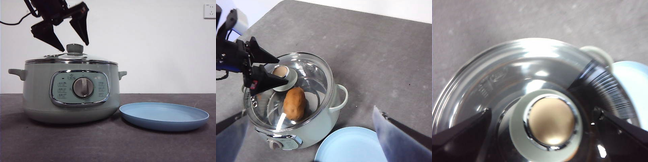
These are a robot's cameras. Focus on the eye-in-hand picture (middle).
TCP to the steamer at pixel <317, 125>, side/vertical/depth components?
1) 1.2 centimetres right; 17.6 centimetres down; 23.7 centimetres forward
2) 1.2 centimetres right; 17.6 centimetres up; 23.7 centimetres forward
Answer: 1) 1.2 centimetres right; 17.6 centimetres down; 23.7 centimetres forward
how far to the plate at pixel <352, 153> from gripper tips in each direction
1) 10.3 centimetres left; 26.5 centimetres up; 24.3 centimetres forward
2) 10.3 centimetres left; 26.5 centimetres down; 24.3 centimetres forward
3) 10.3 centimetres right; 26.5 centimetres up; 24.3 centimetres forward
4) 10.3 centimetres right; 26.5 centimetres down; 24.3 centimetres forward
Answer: 4) 10.3 centimetres right; 26.5 centimetres down; 24.3 centimetres forward
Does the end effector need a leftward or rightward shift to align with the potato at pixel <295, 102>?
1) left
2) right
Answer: 1) left
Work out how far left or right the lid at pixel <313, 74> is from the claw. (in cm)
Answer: 0.4 centimetres right.
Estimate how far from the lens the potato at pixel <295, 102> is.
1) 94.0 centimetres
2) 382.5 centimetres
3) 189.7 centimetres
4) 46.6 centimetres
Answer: 4) 46.6 centimetres
